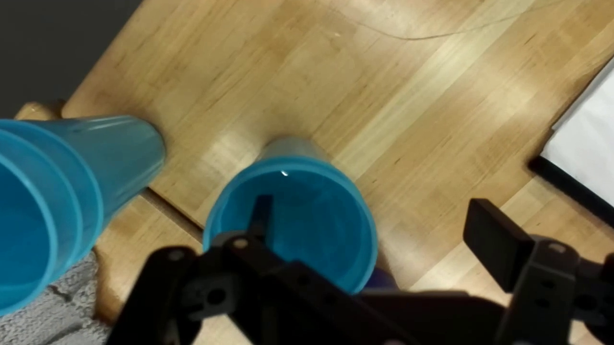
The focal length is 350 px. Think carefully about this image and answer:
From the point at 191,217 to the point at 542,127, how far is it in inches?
11.37

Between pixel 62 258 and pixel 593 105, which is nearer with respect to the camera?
pixel 62 258

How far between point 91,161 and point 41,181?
3.3cm

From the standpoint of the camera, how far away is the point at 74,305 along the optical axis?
0.924 ft

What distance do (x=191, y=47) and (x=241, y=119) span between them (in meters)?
0.062

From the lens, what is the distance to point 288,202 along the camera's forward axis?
0.914ft

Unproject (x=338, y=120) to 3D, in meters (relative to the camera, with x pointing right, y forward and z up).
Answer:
(0.024, 0.270, 0.040)

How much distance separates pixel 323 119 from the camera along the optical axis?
270 millimetres

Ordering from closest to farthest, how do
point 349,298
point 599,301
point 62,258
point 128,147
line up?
point 349,298, point 599,301, point 62,258, point 128,147

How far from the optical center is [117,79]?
0.853ft

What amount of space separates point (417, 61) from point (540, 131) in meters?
0.114

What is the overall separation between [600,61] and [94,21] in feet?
1.223

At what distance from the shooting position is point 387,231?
294 millimetres

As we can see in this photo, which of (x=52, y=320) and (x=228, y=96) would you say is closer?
(x=228, y=96)

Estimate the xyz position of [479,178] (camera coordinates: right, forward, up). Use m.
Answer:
(0.139, 0.284, -0.005)

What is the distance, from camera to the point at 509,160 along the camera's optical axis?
281 millimetres

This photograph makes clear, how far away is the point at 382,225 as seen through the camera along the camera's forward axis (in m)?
0.293

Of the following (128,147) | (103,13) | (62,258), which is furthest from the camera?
(103,13)

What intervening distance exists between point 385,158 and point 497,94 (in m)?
0.096

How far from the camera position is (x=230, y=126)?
0.886ft

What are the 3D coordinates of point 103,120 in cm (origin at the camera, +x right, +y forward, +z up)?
(-12.2, 21.1, 3.1)

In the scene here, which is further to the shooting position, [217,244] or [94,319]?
[94,319]

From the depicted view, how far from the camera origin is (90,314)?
0.289 metres
